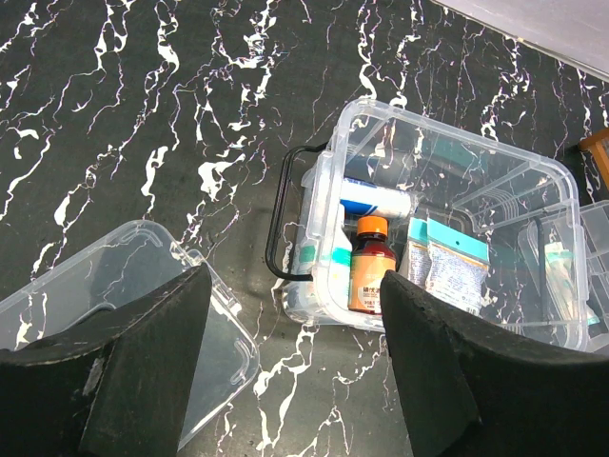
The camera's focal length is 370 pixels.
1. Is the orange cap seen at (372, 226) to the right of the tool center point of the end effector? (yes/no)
Yes.
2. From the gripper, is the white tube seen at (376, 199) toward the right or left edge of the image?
Right.
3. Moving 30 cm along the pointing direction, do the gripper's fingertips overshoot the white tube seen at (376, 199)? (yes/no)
Yes.
